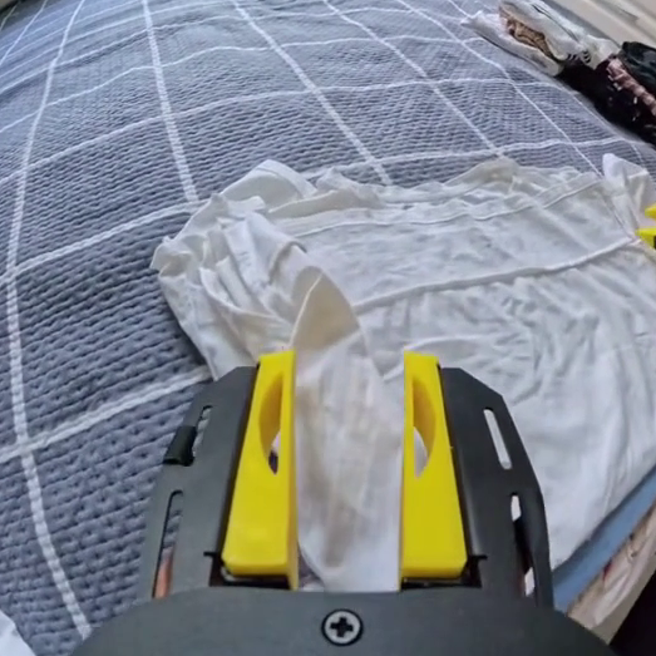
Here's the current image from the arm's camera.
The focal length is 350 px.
camera depth of the point at (374, 264):
31 centimetres
the point at (621, 277) z distance from camera:
35 centimetres
the point at (410, 245) depth estimate:
33 centimetres
camera depth of the point at (343, 163):
37 centimetres
est. distance the point at (374, 264) to the point at (343, 163):
14 centimetres
